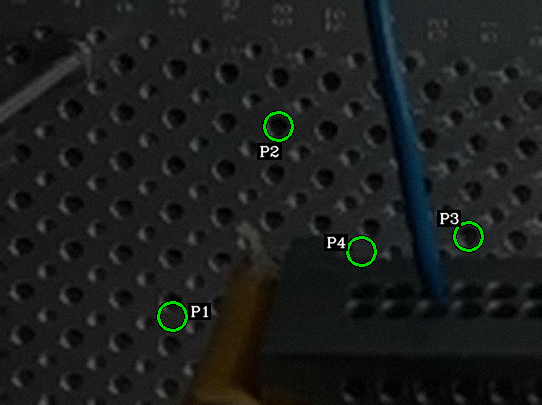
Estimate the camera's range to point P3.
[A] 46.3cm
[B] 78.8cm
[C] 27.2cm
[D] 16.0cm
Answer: [A]
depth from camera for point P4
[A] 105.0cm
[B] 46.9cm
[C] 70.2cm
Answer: [B]
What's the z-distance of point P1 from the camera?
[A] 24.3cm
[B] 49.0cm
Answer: [B]
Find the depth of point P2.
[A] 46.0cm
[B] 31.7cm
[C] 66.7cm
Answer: [A]
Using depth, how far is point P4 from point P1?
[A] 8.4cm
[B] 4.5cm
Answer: [A]
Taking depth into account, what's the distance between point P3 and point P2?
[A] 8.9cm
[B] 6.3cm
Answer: [A]
